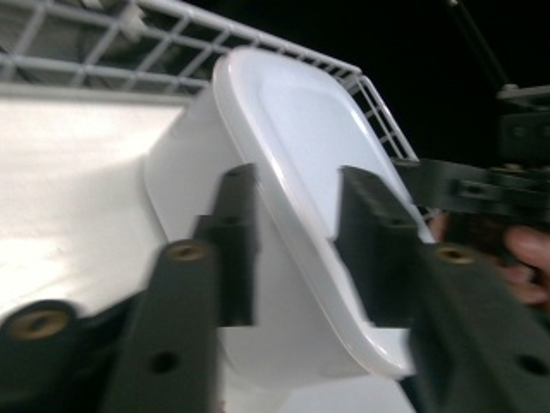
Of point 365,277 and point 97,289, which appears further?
point 97,289

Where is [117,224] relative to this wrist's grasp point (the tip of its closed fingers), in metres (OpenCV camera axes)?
(-0.153, 0.022, 0.244)

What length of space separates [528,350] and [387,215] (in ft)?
0.145

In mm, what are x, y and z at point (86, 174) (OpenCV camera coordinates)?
(-179, -30, 354)

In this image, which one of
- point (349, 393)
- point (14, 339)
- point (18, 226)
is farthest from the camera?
point (349, 393)

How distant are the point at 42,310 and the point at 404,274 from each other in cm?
7.8

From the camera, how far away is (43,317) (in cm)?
6.5

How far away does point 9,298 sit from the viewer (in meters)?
0.260

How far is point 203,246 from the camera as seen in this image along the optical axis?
0.085m

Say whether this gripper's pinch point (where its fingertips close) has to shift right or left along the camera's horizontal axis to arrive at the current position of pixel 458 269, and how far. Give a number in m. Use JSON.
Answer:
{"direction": "right", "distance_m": 0.033}

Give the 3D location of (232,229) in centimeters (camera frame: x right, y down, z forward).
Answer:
(-1.1, 0.6, 9.4)

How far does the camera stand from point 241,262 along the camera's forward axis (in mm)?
96

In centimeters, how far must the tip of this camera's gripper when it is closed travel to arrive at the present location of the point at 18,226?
27.2

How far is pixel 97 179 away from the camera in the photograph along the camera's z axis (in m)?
0.359

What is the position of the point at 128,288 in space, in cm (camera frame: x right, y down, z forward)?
(-13.0, 7.2, 32.9)

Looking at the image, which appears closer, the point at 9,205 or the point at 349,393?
the point at 9,205

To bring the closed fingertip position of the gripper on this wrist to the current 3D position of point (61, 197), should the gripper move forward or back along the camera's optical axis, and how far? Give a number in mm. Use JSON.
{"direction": "forward", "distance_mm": 216}

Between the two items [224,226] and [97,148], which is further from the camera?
[97,148]

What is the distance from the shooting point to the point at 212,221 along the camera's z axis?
0.323ft

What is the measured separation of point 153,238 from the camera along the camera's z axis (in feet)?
1.223

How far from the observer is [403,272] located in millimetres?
91

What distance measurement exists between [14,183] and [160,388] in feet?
1.059

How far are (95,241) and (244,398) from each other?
21.0 centimetres

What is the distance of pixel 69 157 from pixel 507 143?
1.217ft

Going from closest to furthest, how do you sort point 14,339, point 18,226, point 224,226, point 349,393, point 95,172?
point 14,339, point 224,226, point 18,226, point 95,172, point 349,393

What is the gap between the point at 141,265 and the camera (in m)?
0.350

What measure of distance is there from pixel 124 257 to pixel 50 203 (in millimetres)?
76
